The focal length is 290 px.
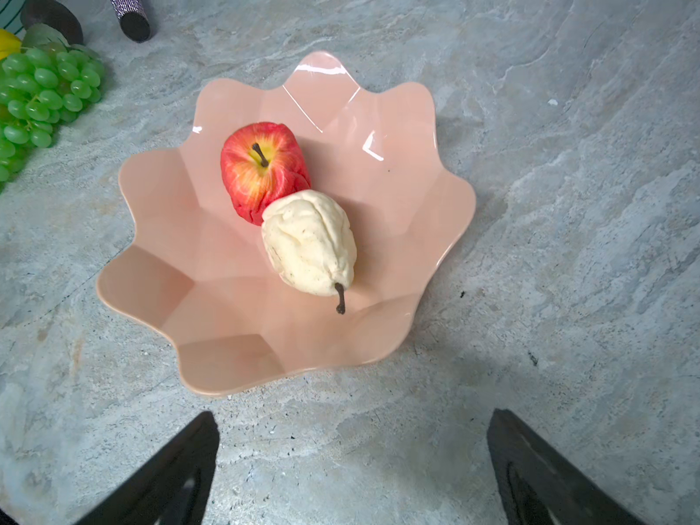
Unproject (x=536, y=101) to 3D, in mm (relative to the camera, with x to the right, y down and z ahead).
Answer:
(184, -149, 288)

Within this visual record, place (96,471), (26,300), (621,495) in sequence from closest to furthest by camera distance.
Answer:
(621,495), (96,471), (26,300)

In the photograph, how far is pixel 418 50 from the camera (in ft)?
1.118

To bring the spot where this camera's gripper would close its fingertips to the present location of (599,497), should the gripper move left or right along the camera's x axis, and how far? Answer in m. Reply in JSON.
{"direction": "right", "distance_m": 0.055}

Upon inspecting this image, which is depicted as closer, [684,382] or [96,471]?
[684,382]

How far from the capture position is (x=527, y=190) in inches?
9.86

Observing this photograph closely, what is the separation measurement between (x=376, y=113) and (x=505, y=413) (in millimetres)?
220

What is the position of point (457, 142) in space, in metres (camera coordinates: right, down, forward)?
(0.103, -0.107, 0.280)

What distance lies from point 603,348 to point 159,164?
35.1cm

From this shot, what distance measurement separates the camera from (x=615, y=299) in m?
0.208

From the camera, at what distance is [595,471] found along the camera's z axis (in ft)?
0.566

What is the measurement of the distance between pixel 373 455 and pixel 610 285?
20.1cm

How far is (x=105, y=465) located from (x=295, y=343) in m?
0.163

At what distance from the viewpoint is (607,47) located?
0.304 m

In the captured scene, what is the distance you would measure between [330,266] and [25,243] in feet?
1.116

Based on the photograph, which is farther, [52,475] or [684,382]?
[52,475]

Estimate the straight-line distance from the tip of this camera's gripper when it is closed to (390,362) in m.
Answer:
0.121

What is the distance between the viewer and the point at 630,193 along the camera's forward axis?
0.237 metres

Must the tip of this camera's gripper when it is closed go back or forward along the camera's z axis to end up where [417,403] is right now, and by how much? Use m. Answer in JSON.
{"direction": "forward", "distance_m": 0.104}

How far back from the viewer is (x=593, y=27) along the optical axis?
1.046 feet

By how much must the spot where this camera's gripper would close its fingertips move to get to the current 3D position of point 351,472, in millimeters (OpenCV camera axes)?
(1, 75, 93)

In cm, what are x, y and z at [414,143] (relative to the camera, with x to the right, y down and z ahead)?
(4.9, -8.5, 22.4)

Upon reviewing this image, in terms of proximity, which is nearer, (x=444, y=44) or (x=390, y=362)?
(x=390, y=362)

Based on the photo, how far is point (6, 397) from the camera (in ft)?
0.781

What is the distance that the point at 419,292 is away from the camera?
171mm

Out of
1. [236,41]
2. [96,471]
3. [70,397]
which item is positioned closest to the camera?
[96,471]

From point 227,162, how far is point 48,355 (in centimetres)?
21.8
